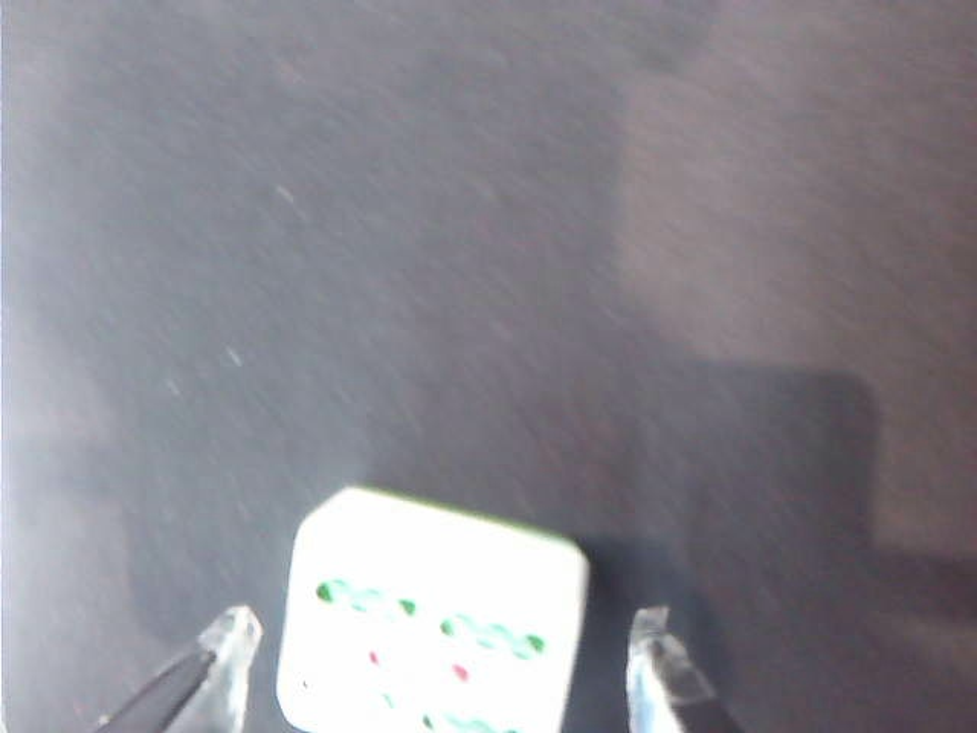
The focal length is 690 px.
(1) how far do I still have to push forward to be even with the sixth tile at pixel (434,619)
A rough figure will do.
Solution: About 11mm
